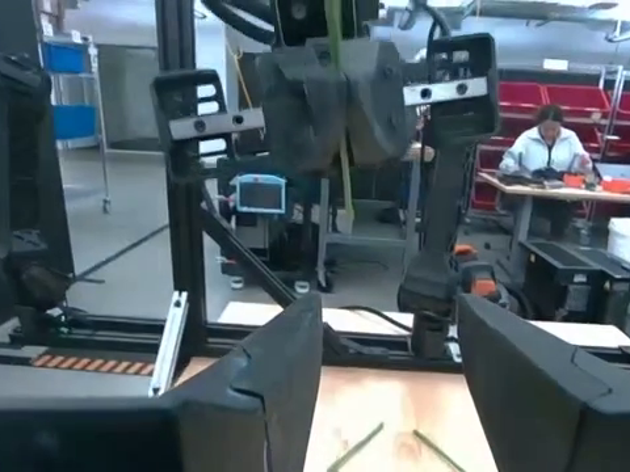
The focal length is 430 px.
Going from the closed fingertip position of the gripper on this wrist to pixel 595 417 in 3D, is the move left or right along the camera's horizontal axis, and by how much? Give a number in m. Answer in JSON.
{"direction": "right", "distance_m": 0.017}

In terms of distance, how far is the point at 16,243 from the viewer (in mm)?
634

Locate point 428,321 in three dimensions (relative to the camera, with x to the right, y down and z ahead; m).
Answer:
(0.166, 0.126, 0.608)

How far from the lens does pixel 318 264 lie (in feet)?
9.518

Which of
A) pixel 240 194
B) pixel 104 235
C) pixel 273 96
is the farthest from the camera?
pixel 104 235

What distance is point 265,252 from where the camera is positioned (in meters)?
2.945

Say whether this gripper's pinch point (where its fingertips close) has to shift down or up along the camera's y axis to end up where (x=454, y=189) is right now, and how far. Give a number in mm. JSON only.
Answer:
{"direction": "up", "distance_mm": 79}

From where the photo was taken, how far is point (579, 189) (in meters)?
2.804

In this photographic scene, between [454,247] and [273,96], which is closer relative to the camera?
[273,96]

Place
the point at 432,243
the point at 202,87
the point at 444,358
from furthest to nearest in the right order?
1. the point at 444,358
2. the point at 432,243
3. the point at 202,87

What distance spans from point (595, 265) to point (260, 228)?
1981 millimetres

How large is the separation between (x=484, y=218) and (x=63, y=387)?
357.5 cm

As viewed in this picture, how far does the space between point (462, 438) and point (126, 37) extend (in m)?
4.983

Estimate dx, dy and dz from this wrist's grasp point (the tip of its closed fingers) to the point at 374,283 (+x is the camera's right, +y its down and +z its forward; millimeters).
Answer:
(401, 316, 2839)

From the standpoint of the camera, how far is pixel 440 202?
549 mm

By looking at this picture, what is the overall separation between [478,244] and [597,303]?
1579 mm

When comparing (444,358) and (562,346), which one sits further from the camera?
(444,358)

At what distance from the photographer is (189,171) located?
241mm

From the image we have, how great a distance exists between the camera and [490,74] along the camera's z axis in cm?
23.8

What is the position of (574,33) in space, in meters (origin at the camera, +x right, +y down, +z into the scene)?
(2.507, -1.965, 3.894)

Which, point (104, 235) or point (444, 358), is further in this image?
point (104, 235)

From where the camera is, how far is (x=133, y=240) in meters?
3.697

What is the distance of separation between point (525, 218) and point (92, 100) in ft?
12.671

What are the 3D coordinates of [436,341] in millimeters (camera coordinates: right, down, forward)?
(180, 156, 615)

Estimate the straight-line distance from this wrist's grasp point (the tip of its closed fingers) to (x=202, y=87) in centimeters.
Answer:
18.4

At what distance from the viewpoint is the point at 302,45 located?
24.2cm

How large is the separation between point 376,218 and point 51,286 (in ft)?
9.358
